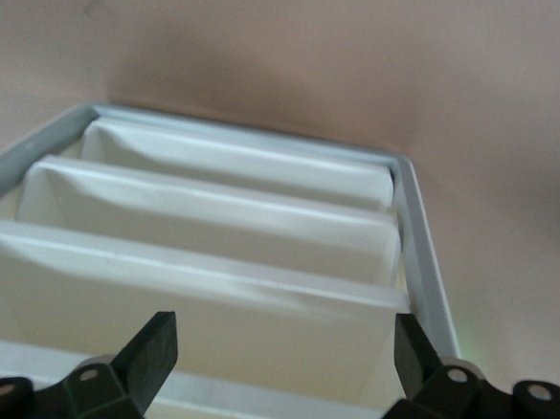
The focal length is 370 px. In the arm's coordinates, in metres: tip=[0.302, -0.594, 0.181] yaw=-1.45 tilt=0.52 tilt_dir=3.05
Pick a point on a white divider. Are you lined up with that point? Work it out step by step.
White divider: pixel (151, 148)
Where the gripper would land: (286, 333)
Error right in the image: about -0.142 m
Error up in the image: about 0.002 m
Image right, in the arm's axes = (cos(yaw), sin(yaw)) = (cos(-1.45), sin(-1.45)) = (0.121, -0.993)
Image up, in the arm's axes = (-sin(yaw), cos(yaw)) = (0.993, 0.121)
Move = error right * image right + error up * image up = -0.142 * (0.121, -0.993) + 0.002 * (0.993, 0.121) = (-0.015, 0.141) m
Goal = tip + move = (0.302, -0.594) + (-0.015, 0.141) = (0.287, -0.453) m
Length of the move = sqrt((-0.015)^2 + 0.141^2) = 0.142 m
Lined up (within 0.02 m)? 0.142 >= 0.02, so no
